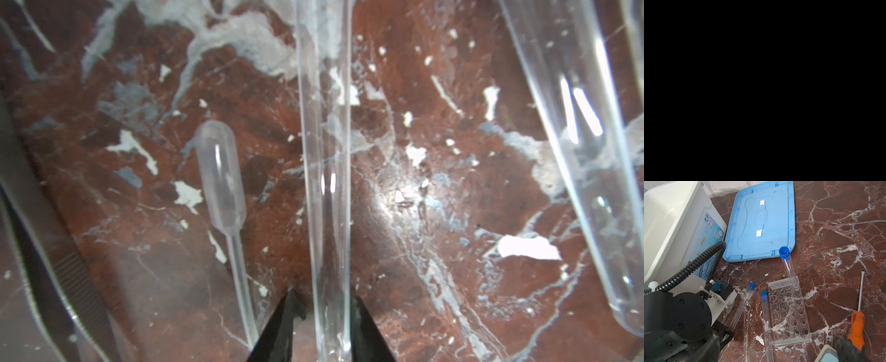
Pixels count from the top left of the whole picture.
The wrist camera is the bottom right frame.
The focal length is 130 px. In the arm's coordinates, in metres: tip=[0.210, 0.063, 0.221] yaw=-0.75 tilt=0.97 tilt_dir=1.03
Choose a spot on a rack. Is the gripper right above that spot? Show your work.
Rack: pixel (788, 312)
Where the gripper would land: (804, 339)
Gap right in the image ≈ -0.032 m
Gap up in the image ≈ 0.055 m
Image right, in the arm's axes = (cos(yaw), sin(yaw)) = (cos(-0.75), sin(-0.75)) = (0.732, -0.682)
Image up, in the arm's axes = (-sin(yaw), cos(yaw)) = (0.682, 0.732)
Move = gap right × image right + gap up × image up = -0.032 × (0.732, -0.682) + 0.055 × (0.682, 0.732) = (0.014, 0.062) m
Goal = tip + move = (0.210, 0.063) + (0.014, 0.062) = (0.224, 0.125) m
Distance to move = √(0.014² + 0.062²) = 0.064 m
Lined up (within 0.02 m)? 0.064 ≥ 0.02, so no
